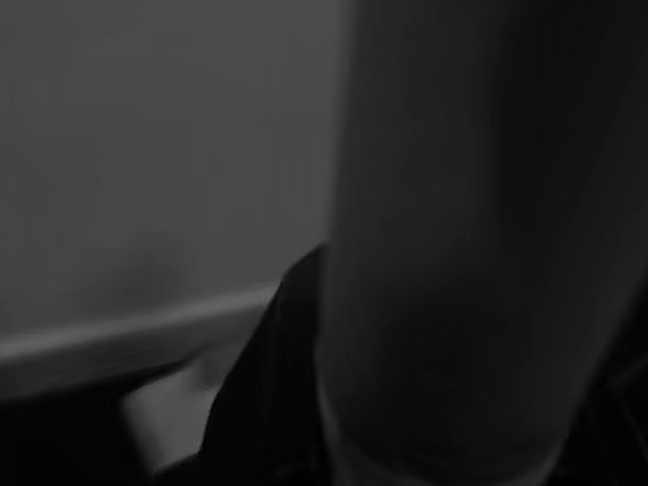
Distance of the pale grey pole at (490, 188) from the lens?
49 mm.

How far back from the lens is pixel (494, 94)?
46 mm.

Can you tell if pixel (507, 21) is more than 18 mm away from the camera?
Yes.

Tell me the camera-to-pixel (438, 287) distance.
56 mm.

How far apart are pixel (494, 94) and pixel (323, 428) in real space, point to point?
35 mm.

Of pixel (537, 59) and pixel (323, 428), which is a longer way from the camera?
Pixel (323, 428).

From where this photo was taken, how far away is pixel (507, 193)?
49 mm.

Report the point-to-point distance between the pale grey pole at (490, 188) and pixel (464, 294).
11 mm.

